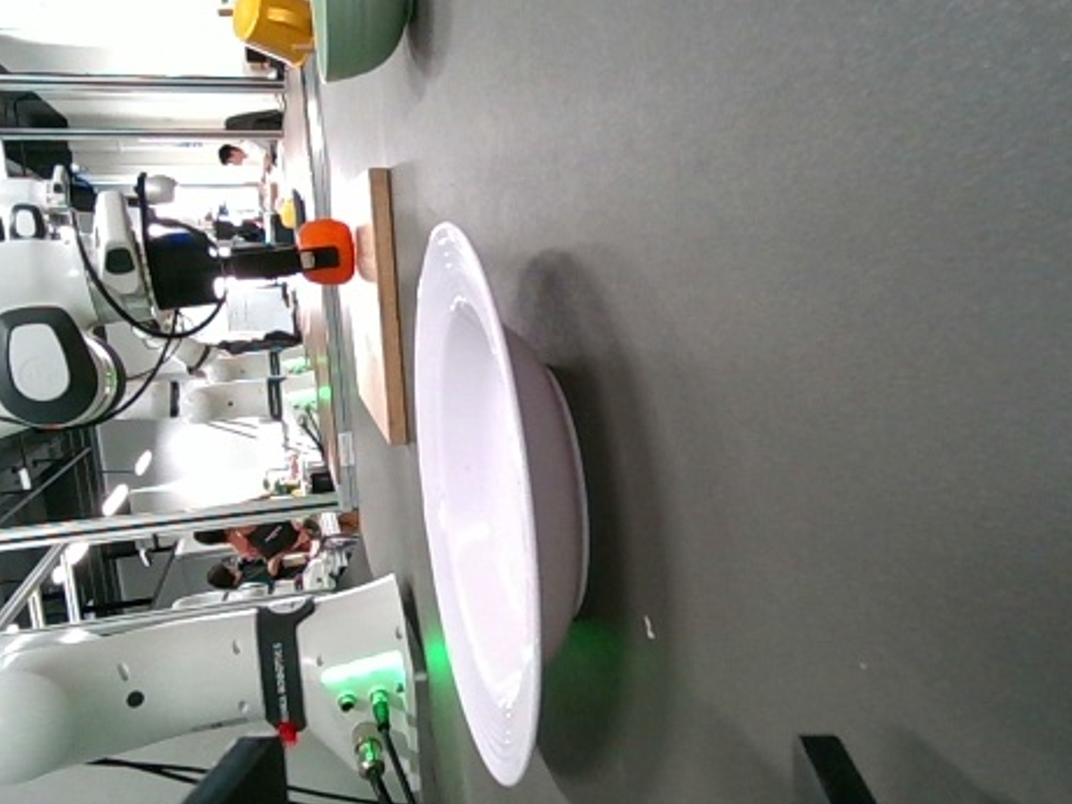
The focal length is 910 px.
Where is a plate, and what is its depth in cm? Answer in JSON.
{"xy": [492, 509], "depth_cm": 40.8}
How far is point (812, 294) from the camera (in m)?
0.17
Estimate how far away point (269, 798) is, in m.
0.14
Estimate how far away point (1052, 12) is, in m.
0.12
